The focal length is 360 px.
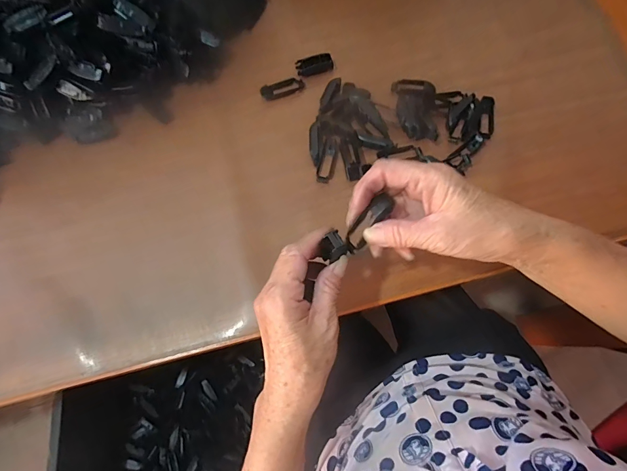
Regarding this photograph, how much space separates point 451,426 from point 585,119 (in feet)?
1.336

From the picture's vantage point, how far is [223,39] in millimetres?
496

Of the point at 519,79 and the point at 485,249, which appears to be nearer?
the point at 485,249

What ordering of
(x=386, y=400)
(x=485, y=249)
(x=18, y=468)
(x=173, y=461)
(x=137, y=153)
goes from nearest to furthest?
1. (x=485, y=249)
2. (x=386, y=400)
3. (x=137, y=153)
4. (x=173, y=461)
5. (x=18, y=468)

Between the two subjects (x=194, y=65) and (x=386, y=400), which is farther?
(x=194, y=65)

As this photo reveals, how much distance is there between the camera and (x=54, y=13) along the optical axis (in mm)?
427

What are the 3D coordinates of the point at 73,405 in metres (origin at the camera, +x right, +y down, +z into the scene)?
(-0.527, 0.372, 0.812)

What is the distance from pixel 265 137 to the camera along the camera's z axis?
0.463 meters

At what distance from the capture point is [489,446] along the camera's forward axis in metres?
0.303

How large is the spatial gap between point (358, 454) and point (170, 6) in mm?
549

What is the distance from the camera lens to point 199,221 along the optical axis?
43.5 centimetres

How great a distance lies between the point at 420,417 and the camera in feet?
1.157

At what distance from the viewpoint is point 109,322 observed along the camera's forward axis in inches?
15.94

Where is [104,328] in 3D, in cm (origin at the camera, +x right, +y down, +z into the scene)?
(-22.8, 10.2, 40.3)

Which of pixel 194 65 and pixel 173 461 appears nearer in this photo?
pixel 194 65

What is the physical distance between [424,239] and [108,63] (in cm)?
41.4

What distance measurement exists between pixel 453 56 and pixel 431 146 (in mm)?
134

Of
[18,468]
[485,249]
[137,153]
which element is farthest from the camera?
[18,468]

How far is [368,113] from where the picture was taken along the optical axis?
1.476 feet

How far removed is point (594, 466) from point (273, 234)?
33.9 cm

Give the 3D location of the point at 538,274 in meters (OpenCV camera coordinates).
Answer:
(0.171, 0.029, 0.273)

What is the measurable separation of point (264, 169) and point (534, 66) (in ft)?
1.233

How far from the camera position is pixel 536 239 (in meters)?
0.244
